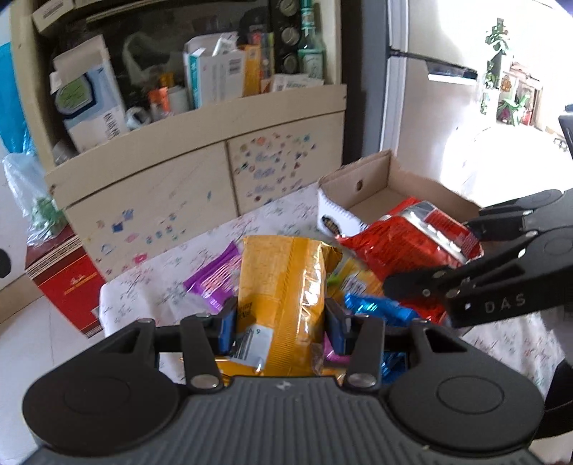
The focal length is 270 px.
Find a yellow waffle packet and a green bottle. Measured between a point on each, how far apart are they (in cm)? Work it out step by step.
Yellow waffle packet: at (283, 272), depth ≈ 12.7 cm
Green bottle: at (311, 47), depth ≈ 42.3 cm
Offset in the image plane ≈ 39.6 cm
Depth offset = 42.3 − 12.7 = 29.6 cm
Straight-line distance = √(offset in the image plane² + depth offset²) = √(39.6² + 29.6²) = 49.4 cm
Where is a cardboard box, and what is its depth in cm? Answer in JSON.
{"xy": [60, 268], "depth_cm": 44.6}
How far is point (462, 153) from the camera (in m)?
0.777
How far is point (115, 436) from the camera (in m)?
0.035
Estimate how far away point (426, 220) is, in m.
0.176
